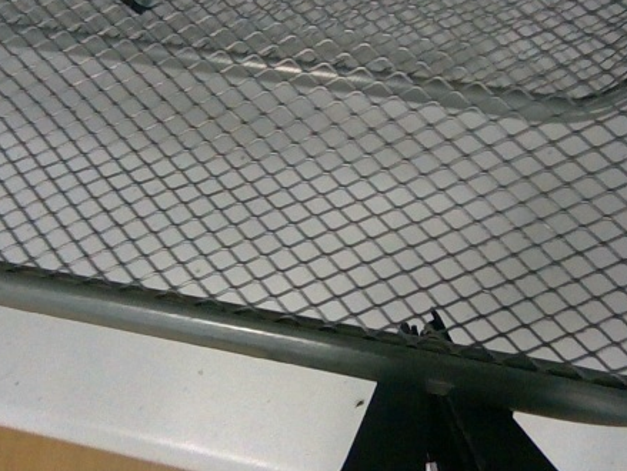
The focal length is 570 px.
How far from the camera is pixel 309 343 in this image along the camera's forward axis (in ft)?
0.271

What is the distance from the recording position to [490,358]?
0.079 m

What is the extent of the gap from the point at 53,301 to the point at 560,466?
13.7 centimetres

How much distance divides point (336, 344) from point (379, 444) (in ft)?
0.051

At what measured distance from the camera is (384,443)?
0.236ft

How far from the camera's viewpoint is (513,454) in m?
0.069

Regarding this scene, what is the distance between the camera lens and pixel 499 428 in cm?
7.3

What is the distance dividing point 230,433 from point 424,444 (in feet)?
0.373

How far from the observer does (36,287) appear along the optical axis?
0.090 m

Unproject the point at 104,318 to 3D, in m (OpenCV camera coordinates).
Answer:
(-0.031, 0.013, 0.088)

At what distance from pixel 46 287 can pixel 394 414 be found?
0.183 ft

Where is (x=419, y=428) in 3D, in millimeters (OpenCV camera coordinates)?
(14, 25, 74)

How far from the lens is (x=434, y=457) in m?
0.083

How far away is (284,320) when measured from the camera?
0.085 metres

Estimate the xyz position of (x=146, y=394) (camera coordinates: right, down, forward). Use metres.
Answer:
(-0.051, 0.049, 0.180)

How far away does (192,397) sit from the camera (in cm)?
17.7

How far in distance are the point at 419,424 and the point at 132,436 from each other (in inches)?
5.19
